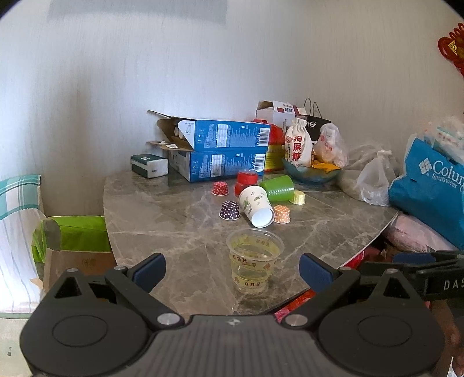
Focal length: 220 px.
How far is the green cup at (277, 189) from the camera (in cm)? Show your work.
Real size ~ 6.6 cm
Edge pixels: (274, 177), (280, 201)
Size in pixels = sqrt((280 - 274)**2 + (201 - 177)**2) = 25 px
Depth = focal length * real size / size in pixels = 220 * 6.6 / 25 = 58.1 cm
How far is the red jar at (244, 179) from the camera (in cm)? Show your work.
Real size ~ 7.3 cm
Edge pixels: (234, 186), (256, 172)
Size in pixels = sqrt((256 - 234)**2 + (186 - 172)**2) = 26 px
Depth = focal length * real size / size in pixels = 220 * 7.3 / 26 = 61.8 cm
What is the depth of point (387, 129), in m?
0.81
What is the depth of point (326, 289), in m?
0.08
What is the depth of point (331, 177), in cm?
74.4
